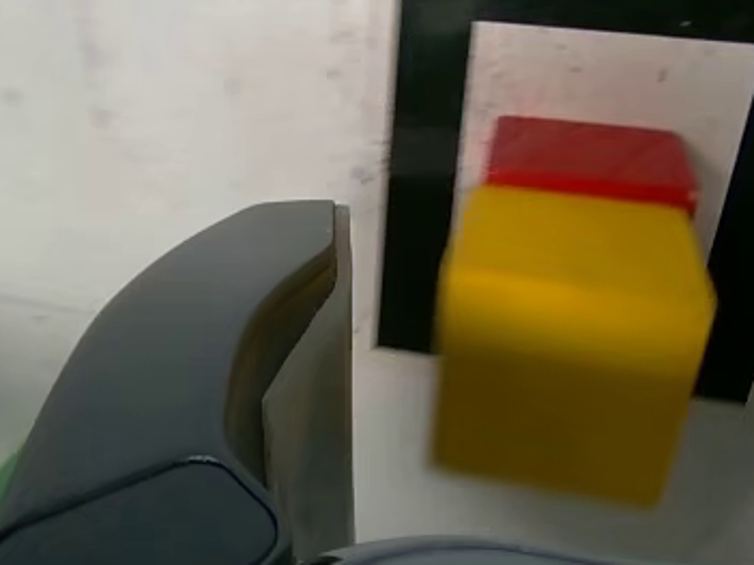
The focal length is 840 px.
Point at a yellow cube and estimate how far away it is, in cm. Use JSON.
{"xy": [576, 299], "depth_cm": 13.0}
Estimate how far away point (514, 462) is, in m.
0.145
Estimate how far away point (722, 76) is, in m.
0.180
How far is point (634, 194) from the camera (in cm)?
16.0
